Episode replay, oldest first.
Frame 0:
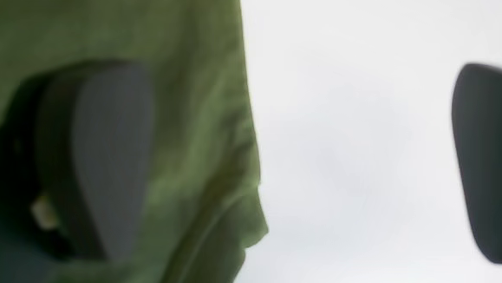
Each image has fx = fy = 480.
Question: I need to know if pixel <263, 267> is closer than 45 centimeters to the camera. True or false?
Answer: True

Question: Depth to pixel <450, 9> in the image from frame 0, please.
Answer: 23.8 centimeters, roughly.

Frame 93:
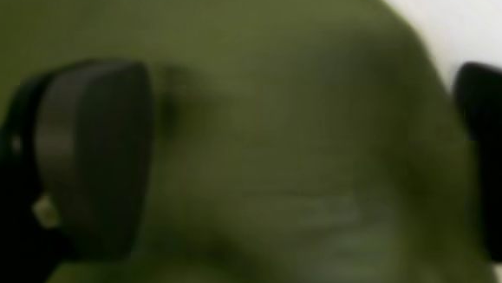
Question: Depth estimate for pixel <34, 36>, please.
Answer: It's 13.6 centimeters away.

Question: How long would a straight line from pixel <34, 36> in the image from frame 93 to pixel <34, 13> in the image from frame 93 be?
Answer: About 0.7 centimeters apart.

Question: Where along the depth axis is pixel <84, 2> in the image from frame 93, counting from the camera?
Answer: Looks like 13.1 centimeters.

